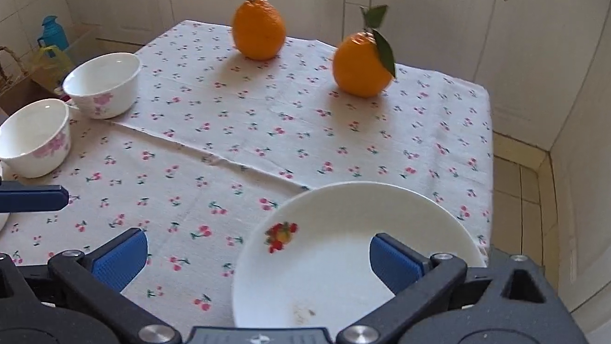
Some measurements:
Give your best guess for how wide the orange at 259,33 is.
around 0.086 meters
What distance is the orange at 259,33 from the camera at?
around 0.465 meters
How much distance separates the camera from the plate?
around 0.258 meters
